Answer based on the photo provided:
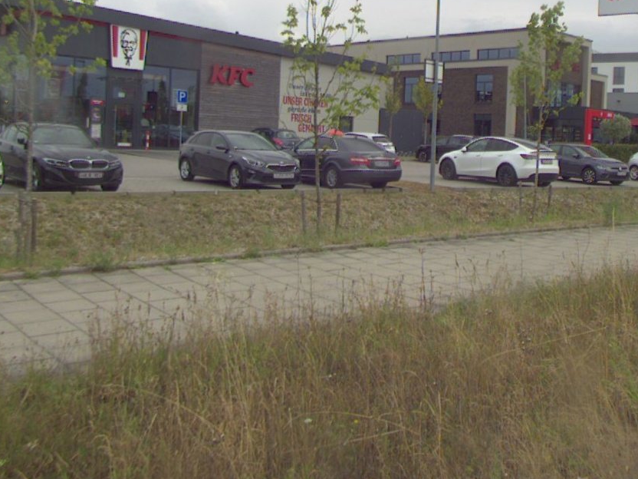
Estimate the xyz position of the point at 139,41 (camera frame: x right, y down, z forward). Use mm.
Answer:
(-8681, -9229, 36441)

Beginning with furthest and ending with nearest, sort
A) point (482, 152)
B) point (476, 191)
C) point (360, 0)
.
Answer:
point (482, 152) > point (476, 191) > point (360, 0)

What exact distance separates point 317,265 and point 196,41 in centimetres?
3296

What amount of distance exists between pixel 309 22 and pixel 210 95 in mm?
27180

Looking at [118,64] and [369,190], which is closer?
[369,190]

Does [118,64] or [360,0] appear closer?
[360,0]

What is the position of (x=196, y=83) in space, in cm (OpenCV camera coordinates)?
(-632, -779, 3911)

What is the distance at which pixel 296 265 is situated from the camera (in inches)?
312

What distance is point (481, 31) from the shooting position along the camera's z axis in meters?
59.7

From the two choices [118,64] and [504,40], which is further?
[504,40]

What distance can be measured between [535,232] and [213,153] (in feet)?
36.7

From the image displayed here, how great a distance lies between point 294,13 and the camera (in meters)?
13.7

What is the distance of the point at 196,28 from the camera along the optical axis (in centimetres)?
3839

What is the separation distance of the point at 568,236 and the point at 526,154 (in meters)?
13.9

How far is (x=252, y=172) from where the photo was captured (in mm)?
19000

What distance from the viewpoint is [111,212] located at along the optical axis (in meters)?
15.4

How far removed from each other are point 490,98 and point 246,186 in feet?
131

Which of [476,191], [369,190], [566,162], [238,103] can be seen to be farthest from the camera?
[238,103]

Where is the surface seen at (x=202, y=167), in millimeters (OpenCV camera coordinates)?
(-3102, -1857, 20512)

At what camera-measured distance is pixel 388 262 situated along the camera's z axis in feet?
27.2

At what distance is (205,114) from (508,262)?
32804 mm

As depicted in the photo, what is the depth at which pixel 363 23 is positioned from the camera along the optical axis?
43.3 feet

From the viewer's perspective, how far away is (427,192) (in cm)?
2092
